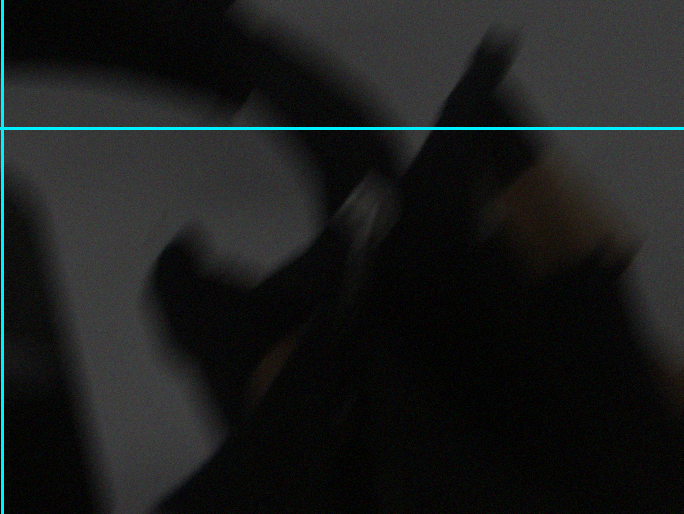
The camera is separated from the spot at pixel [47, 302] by 1.071 meters.
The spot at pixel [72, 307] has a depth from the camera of 0.344 meters.
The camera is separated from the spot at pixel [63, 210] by 0.355 meters.
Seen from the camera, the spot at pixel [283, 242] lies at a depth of 0.343 meters.
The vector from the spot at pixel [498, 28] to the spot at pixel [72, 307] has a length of 0.296 meters.
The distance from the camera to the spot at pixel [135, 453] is 0.323 meters.
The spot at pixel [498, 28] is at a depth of 0.359 meters.
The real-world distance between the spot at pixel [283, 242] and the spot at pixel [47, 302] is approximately 0.877 meters.
